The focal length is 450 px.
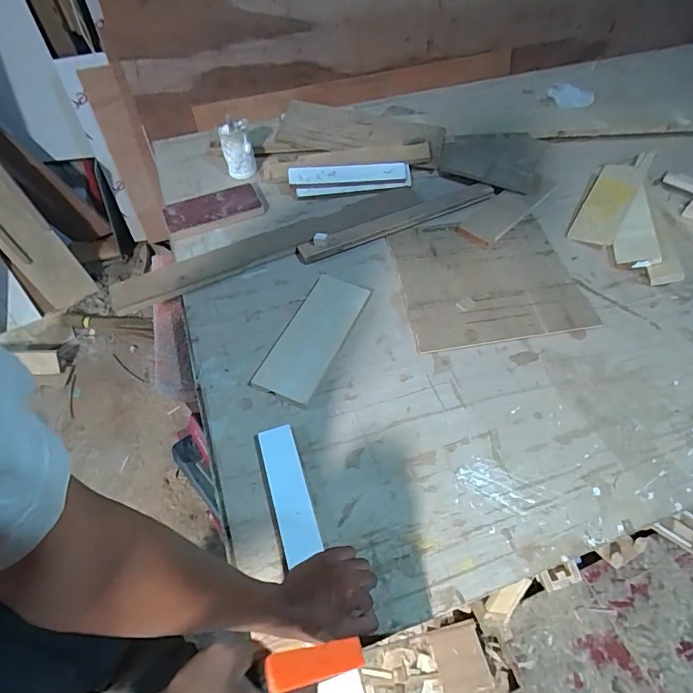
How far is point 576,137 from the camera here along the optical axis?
1062 mm

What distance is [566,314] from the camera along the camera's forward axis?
0.780 meters

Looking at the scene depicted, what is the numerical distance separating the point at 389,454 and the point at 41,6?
1444mm

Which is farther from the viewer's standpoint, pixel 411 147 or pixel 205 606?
pixel 411 147

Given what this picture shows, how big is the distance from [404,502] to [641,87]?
1.275 meters

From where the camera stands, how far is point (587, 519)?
59.2cm

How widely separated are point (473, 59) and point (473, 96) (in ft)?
2.221

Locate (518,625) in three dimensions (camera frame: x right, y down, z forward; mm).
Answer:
(384, 625, 1011)

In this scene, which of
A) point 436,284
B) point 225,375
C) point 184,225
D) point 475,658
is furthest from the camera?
point 475,658

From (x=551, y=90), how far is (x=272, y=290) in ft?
3.184

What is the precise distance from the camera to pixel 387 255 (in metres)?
0.855

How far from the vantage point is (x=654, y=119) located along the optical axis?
1141mm

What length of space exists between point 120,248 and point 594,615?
188.5cm

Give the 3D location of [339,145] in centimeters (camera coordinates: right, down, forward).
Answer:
(-1.5, -44.2, 99.6)

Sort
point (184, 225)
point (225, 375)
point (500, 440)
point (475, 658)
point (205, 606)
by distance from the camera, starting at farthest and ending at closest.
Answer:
point (475, 658)
point (184, 225)
point (225, 375)
point (500, 440)
point (205, 606)

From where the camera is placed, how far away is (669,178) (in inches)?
37.47

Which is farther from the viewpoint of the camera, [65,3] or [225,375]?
[65,3]

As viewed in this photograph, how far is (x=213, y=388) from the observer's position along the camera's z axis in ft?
2.319

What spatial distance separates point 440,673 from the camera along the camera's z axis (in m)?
1.021

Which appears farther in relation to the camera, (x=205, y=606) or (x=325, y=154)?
(x=325, y=154)

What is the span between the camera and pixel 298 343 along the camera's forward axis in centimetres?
74.8

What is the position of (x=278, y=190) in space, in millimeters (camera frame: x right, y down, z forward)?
(-145, -336, 969)

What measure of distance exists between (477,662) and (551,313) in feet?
2.615
